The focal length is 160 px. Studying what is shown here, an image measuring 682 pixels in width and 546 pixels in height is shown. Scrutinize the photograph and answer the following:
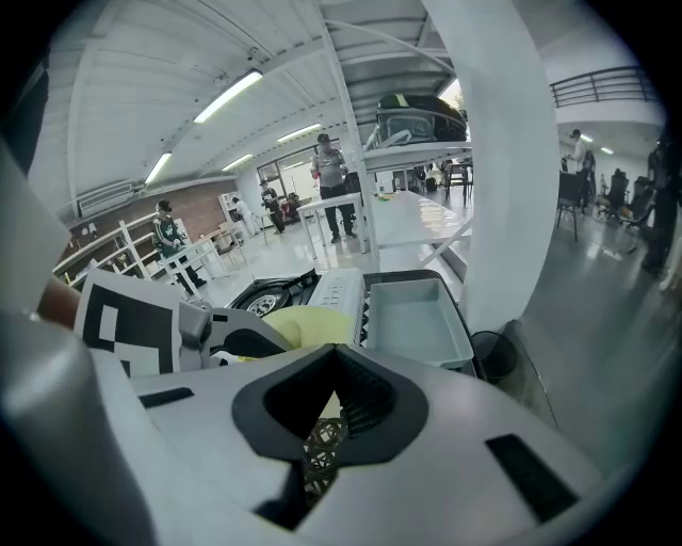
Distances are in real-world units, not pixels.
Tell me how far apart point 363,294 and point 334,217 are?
252.5cm

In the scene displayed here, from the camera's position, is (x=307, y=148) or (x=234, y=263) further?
(x=307, y=148)

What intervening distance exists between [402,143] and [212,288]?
3149 mm

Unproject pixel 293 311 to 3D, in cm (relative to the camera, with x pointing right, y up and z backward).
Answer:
(-5.4, -5.6, -19.3)

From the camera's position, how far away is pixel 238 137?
2966 mm

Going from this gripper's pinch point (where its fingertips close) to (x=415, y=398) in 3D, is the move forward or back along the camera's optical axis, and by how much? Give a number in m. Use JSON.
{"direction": "back", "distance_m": 0.062}

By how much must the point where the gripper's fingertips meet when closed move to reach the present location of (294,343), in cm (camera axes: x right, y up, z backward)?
(-4.3, -3.7, -6.9)

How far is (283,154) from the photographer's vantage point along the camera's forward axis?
4325mm

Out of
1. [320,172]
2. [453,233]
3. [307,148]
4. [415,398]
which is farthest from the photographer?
[307,148]

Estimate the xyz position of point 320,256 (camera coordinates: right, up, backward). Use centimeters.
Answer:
(-25.7, 16.6, -242.1)

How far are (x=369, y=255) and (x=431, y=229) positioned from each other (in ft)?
4.14

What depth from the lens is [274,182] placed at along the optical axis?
4.70 metres

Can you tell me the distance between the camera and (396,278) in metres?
0.43

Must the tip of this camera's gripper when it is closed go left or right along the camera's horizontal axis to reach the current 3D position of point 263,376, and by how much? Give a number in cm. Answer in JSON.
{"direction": "left", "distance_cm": 2.4}

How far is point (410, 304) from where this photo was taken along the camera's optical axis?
0.34 metres

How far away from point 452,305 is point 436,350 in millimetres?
90

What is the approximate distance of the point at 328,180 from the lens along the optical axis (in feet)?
7.61

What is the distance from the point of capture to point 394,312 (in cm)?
33.2

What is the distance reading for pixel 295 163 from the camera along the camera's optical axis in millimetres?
4473

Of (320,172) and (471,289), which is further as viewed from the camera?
(320,172)

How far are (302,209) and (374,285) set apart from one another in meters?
1.96

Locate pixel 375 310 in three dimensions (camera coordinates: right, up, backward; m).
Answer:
(0.085, -0.096, -0.344)

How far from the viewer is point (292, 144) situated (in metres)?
4.22

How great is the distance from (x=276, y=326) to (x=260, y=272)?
2549mm

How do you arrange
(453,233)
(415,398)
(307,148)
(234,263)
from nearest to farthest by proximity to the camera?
(415,398), (453,233), (234,263), (307,148)

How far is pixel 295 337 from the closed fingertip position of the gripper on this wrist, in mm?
88
